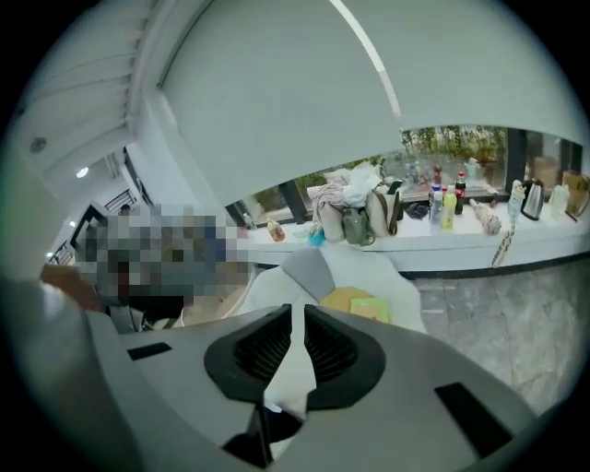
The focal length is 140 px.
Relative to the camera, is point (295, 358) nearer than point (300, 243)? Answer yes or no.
yes

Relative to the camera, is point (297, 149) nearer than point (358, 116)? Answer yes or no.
no

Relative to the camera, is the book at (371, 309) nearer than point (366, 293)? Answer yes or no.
yes

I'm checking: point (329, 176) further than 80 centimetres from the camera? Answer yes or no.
yes

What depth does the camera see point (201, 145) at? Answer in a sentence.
From the lens, point (201, 145) is about 105.8 centimetres away.

